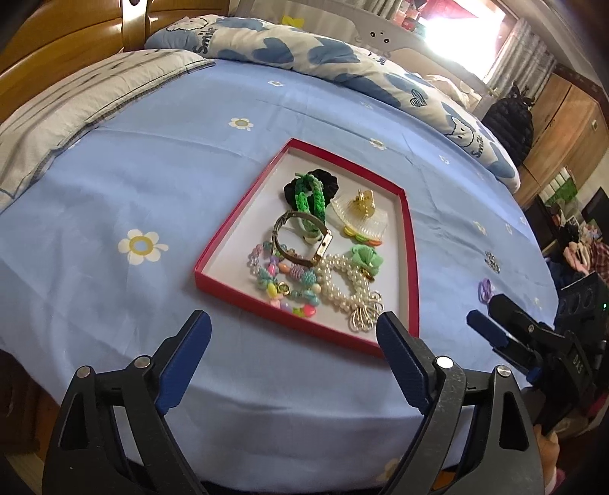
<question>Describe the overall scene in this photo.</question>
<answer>A shallow red-rimmed box holding beaded jewellery, hair accessories and a watch sits on a bed with a blue floral sheet. Dark gripper jaws reach in from the bottom, and a second gripper is visible at the right. Behind the bed are a window, curtains and a wooden wardrobe.</answer>
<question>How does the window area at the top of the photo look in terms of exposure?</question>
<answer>It is overexposed, with bright daylight washing out to white.</answer>
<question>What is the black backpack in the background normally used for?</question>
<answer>It is normally used for carrying belongings on a person's back.</answer>
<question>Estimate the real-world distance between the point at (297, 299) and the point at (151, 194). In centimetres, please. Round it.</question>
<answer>About 21 centimeters</answer>
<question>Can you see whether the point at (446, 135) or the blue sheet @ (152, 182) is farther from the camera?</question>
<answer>The point at (446, 135)</answer>
